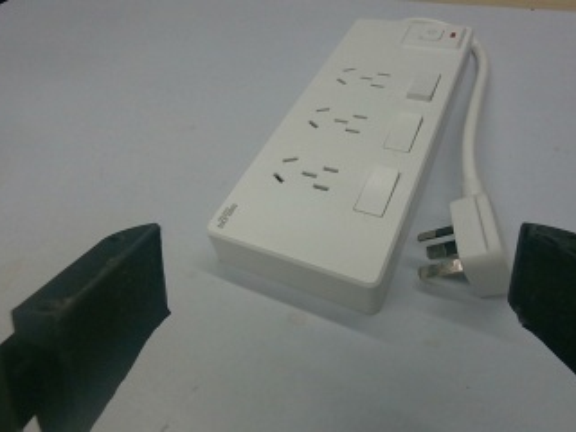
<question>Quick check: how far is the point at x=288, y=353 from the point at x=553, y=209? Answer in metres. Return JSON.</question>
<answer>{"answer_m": 0.148}</answer>
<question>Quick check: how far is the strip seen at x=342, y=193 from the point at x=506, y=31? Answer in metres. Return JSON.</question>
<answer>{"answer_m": 0.224}</answer>
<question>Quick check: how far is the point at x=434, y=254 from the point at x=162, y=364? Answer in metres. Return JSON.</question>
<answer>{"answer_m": 0.132}</answer>
